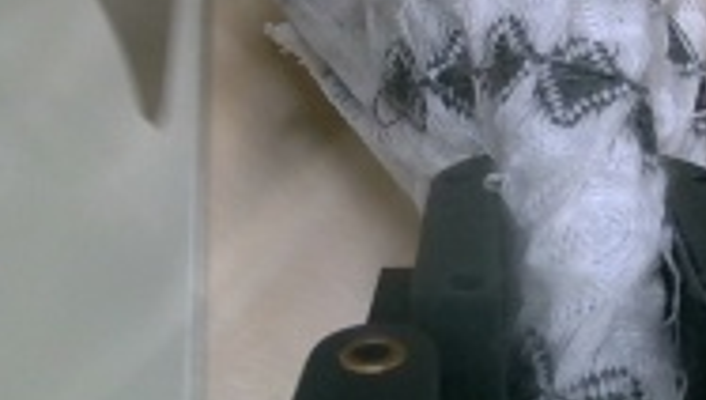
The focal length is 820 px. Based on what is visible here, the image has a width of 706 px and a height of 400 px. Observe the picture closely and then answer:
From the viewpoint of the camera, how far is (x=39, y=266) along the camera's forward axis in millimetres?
145

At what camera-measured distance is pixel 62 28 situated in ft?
0.547

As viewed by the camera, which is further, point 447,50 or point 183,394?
point 183,394

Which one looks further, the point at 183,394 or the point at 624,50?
the point at 183,394

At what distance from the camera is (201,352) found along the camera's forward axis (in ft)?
0.451

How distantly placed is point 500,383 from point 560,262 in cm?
1.6

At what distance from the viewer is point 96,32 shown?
0.166 metres

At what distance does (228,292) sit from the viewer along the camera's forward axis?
0.142 m

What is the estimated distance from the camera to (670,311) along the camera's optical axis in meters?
0.080

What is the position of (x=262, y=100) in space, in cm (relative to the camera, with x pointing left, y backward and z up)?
(1.6, -16.0, 1.9)

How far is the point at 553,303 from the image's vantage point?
0.081 metres

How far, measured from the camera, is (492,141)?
0.307 feet

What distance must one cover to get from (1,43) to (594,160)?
123 mm

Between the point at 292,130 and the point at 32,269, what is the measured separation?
0.049 meters

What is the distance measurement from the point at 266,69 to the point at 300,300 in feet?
0.158

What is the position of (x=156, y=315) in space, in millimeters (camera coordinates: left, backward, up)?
(31, -141, -19)

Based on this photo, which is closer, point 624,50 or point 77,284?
point 624,50

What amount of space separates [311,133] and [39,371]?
59 mm

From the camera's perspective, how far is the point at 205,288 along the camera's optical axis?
0.468 feet

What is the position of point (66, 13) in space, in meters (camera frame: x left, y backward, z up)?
(0.054, -0.168, 0.036)
